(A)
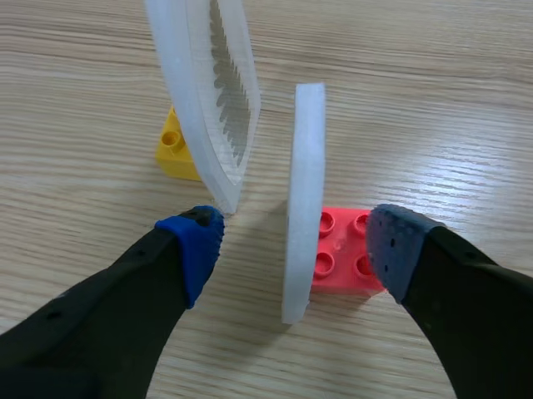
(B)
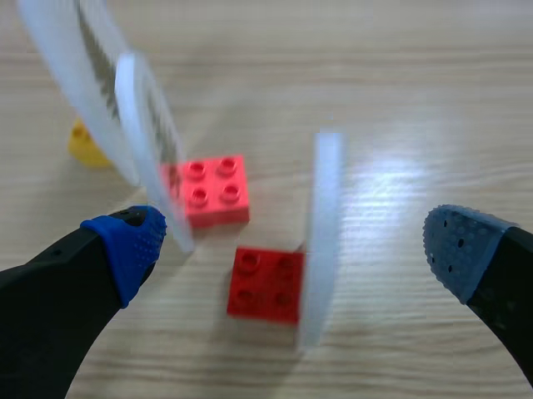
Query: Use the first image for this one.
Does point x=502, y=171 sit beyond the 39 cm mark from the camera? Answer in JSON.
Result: {"result": false}
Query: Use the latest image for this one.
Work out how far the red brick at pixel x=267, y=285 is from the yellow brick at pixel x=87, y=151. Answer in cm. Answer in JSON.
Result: {"result_cm": 12.6}
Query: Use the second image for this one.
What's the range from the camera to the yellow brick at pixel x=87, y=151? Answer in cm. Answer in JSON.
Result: {"result_cm": 18.4}
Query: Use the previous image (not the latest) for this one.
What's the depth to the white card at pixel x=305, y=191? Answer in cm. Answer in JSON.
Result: {"result_cm": 7.8}
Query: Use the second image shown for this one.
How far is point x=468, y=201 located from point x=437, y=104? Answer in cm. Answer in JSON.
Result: {"result_cm": 7.5}
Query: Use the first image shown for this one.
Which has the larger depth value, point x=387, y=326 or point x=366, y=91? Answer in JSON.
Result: {"result": "point x=366, y=91"}
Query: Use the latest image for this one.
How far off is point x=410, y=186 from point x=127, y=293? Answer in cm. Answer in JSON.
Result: {"result_cm": 16.6}
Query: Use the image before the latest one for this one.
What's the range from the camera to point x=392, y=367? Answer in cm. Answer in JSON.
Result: {"result_cm": 12.8}
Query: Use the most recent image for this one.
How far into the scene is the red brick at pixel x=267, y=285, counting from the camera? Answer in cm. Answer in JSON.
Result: {"result_cm": 15.2}
